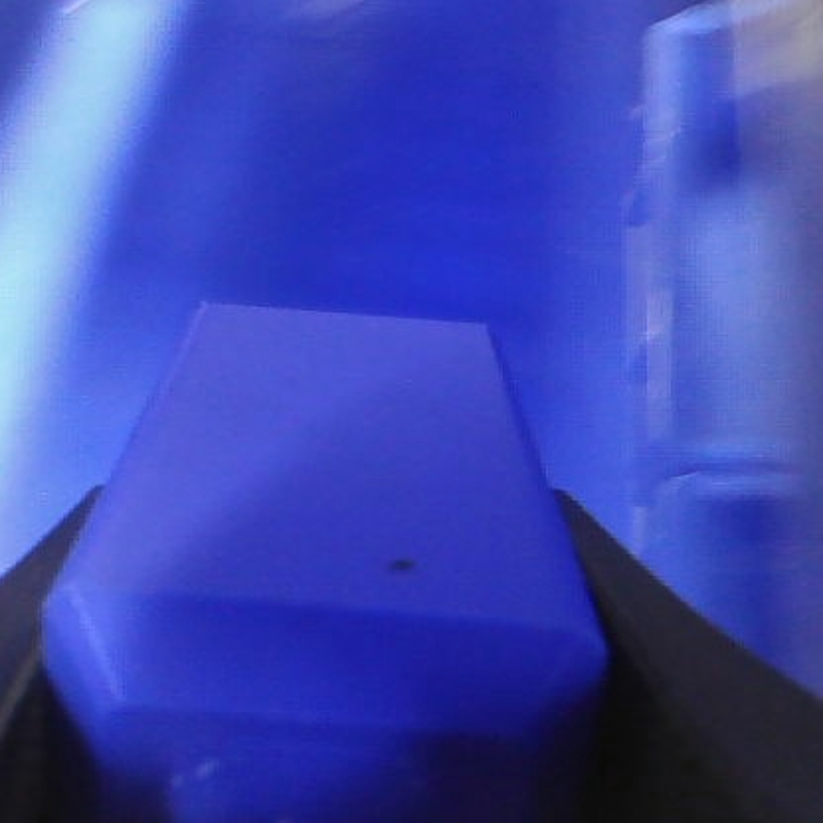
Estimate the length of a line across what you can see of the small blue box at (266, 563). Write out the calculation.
True span ≈ 4.5 cm
Opposite edges: (66, 563), (578, 563)
Span in pixels = 578 - 66 = 512 px
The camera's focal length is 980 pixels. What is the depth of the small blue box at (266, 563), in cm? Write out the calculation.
Distance from the camera = focal length * true span / span in pixels = 980 * 4.5 / 512 = 8.6 cm
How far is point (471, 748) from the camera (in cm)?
7.9
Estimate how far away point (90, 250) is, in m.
0.437
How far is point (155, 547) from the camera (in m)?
0.086
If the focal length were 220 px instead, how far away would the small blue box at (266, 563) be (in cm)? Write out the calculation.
Distance from the camera = focal length * true span / span in pixels = 220 * 4.5 / 512 = 1.9 cm
